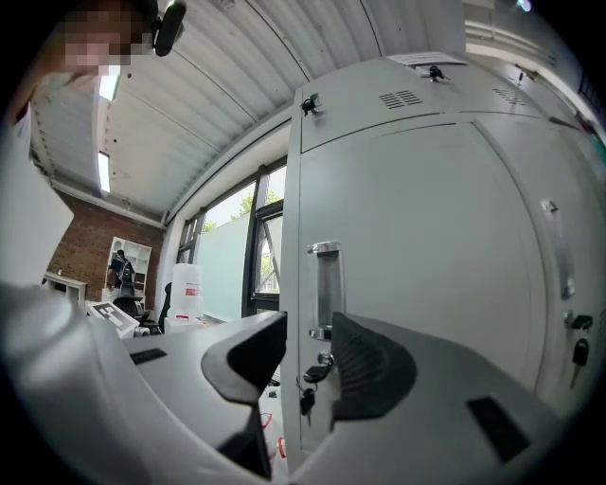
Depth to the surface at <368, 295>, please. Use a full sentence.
The distance from the camera to the surface at <368, 295> is 128 mm.
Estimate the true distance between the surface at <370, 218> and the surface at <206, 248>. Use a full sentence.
The actual distance between the surface at <370, 218> and the surface at <206, 248> is close to 2447 mm.
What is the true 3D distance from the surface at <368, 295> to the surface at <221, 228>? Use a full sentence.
The surface at <368, 295> and the surface at <221, 228> are 2160 mm apart.
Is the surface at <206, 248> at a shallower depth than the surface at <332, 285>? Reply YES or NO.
NO
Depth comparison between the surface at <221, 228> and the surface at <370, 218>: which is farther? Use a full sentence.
Between the surface at <221, 228> and the surface at <370, 218>, the more distant from the lens is the surface at <221, 228>.
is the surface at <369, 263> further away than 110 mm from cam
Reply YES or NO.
YES
